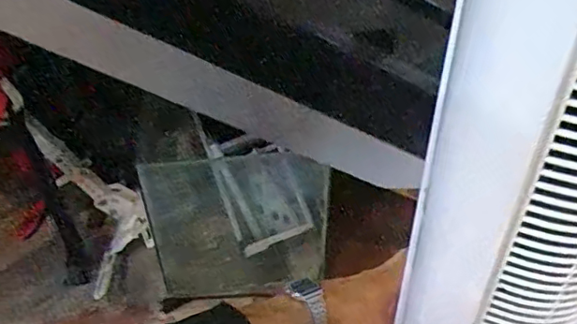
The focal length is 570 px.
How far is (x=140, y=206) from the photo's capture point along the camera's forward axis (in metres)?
1.15

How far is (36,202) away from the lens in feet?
3.78

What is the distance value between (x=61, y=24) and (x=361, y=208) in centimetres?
59.7

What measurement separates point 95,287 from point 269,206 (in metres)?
0.39

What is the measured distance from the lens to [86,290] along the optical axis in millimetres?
1131

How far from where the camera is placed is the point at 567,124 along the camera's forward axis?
310 millimetres

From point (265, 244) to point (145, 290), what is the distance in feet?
0.98

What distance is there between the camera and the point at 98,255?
121.1cm

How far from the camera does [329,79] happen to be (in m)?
0.70

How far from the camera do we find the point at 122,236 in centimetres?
114.0

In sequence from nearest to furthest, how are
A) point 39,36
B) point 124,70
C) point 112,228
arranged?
1. point 39,36
2. point 124,70
3. point 112,228

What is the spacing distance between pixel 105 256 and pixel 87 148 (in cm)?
24.2

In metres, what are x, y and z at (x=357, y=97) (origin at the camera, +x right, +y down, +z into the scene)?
(0.091, -0.085, 0.755)

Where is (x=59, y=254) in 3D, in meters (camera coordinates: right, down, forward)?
(-0.482, 0.194, 1.206)

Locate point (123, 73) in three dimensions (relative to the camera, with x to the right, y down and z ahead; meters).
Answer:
(-0.209, -0.112, 0.723)

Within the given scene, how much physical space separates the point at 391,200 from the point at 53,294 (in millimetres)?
680

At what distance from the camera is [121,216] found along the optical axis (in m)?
1.17

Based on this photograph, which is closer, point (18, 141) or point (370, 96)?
point (370, 96)

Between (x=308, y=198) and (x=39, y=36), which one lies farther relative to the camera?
(x=308, y=198)

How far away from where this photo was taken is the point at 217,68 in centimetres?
69.9

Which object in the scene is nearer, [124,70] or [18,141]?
[124,70]

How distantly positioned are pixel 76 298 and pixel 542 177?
1010 mm

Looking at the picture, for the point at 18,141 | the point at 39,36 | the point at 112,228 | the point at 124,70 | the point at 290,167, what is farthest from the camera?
the point at 112,228
